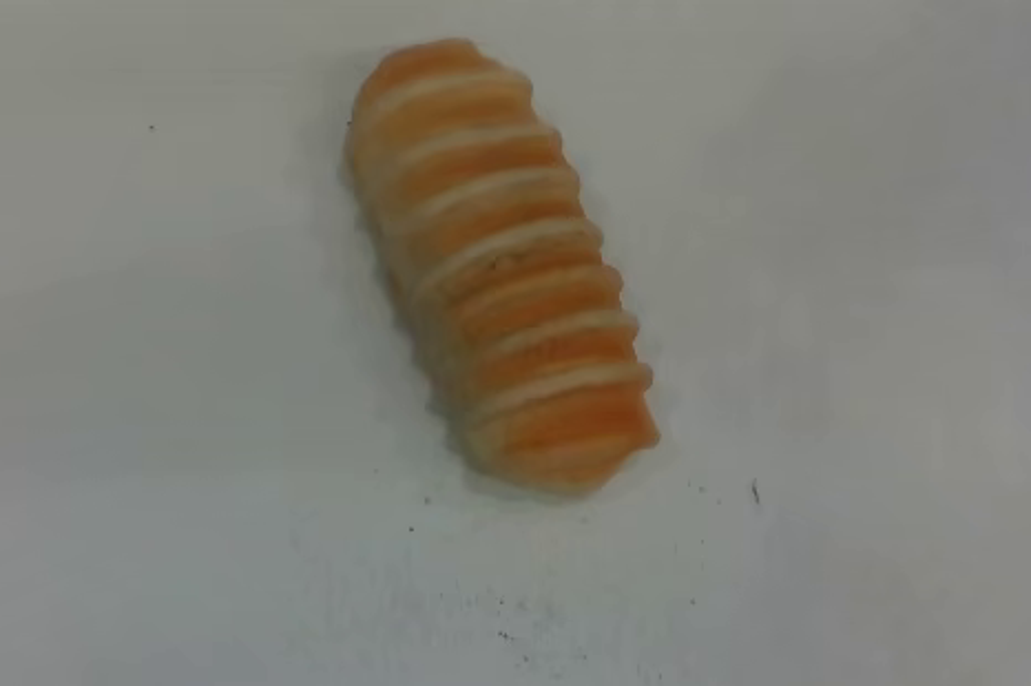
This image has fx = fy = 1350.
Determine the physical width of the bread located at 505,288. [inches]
My estimate is 2.5 in.
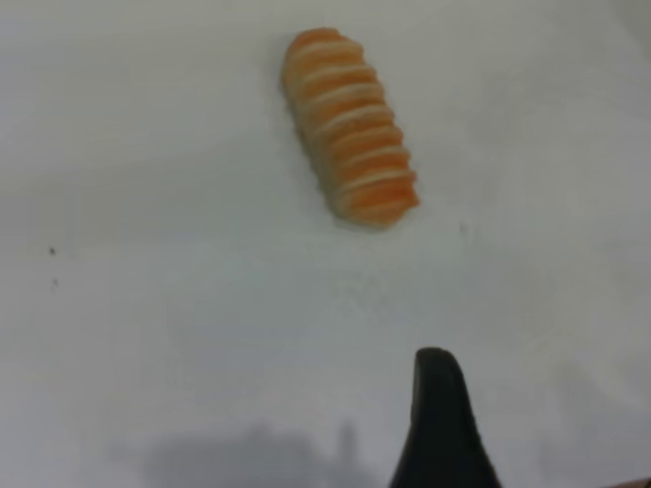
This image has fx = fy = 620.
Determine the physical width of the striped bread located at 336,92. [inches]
My estimate is 2.4 in.
